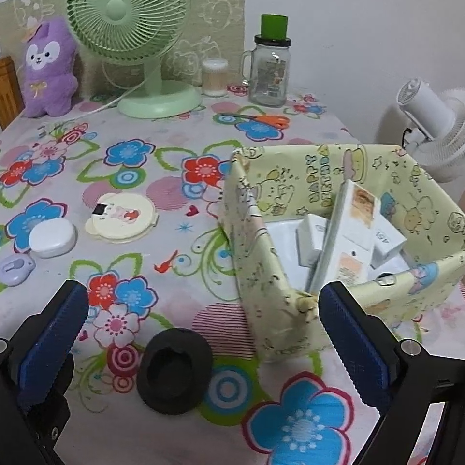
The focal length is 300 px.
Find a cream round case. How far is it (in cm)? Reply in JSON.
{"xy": [120, 219], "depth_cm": 31.7}
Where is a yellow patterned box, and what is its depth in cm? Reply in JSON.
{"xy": [446, 276], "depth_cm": 15.6}
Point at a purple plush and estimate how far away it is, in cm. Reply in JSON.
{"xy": [48, 68], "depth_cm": 51.2}
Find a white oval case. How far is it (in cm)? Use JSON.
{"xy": [52, 238], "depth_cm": 28.5}
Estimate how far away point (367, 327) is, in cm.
7.6
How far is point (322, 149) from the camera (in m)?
0.259
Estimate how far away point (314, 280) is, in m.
0.225
